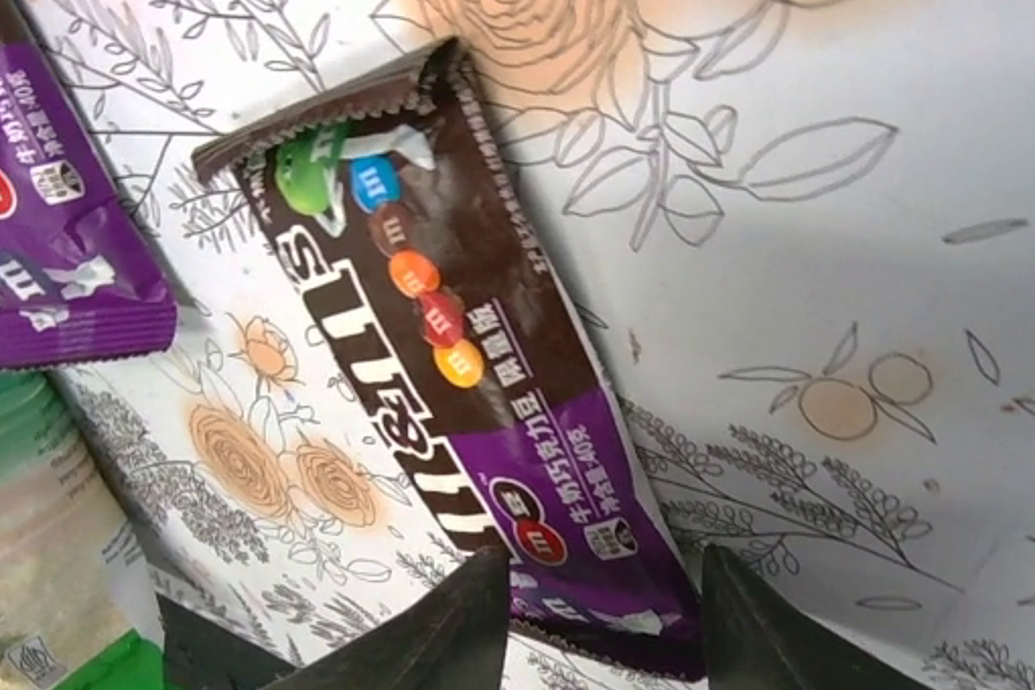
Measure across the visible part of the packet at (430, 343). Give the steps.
Actual size ~ 10.9 cm
Endpoints: (323, 94), (560, 642)
Apparent size = sqrt((560 - 323)**2 + (642 - 94)**2) = 597 px
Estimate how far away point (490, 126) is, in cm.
12.1
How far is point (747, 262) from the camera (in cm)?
11.2
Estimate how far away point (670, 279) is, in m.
0.120
